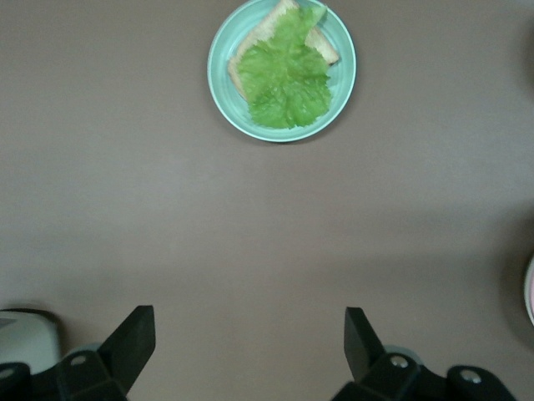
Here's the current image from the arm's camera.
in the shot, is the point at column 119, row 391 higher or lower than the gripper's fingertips The point at column 119, row 391 is lower in the shot.
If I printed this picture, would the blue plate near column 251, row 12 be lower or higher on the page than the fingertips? In the picture, the blue plate near column 251, row 12 appears higher than the fingertips.
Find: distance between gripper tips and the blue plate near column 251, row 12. Close to 16.6 inches.
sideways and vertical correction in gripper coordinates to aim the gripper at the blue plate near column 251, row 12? Move the gripper 0.6 inches left and 11.7 inches up.
